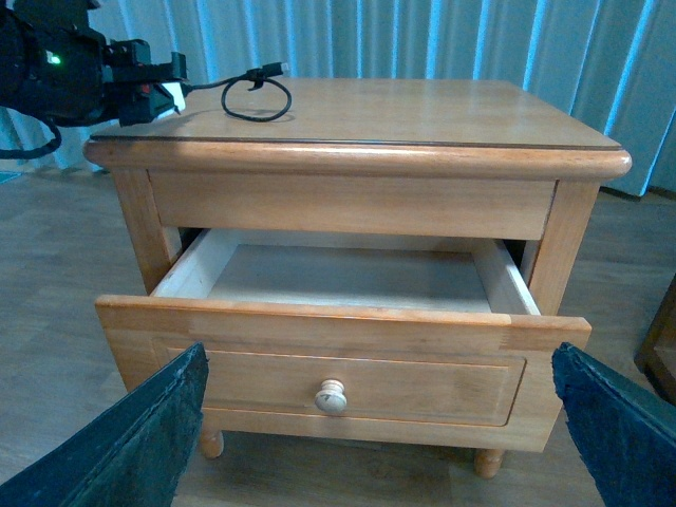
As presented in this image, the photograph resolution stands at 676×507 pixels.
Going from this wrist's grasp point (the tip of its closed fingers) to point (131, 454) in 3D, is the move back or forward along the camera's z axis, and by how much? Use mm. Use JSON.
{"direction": "back", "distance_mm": 30}

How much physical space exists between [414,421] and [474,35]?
53.53 inches

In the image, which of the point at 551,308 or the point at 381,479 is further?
the point at 381,479

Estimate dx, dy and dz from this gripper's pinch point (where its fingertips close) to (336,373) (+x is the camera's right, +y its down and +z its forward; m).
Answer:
(-0.009, 0.069, 0.236)

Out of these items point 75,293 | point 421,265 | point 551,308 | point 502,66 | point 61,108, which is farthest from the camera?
point 502,66

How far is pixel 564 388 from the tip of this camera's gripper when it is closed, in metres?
0.044

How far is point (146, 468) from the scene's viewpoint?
0.246 ft

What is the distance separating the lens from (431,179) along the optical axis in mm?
369

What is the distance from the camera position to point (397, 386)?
33.8 cm

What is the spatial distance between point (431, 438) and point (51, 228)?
146.1cm

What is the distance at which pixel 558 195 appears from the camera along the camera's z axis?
36.9 centimetres

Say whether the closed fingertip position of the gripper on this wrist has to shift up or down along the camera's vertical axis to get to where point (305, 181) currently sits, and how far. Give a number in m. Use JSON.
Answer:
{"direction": "up", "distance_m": 0.093}

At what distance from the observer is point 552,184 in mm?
363

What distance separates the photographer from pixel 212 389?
35.9cm

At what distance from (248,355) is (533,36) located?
57.41 inches

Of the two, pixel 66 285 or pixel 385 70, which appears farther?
pixel 385 70

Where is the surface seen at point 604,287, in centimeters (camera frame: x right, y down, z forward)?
(66.3, 7.3, 103.9)

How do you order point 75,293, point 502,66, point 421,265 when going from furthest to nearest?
point 502,66 → point 75,293 → point 421,265

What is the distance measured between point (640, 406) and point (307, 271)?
19.14 inches

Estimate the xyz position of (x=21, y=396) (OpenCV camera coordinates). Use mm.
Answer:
(-577, 251, 758)

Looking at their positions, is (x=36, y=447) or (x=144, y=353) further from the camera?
(x=36, y=447)

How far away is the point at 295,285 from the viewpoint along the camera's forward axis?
0.523 metres

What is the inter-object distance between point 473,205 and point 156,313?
282 mm

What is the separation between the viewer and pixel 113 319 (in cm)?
32.7

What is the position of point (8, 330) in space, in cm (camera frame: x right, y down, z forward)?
(-72.9, 15.8, 92.2)

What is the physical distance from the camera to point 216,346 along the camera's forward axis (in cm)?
33.2

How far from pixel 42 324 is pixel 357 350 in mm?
923
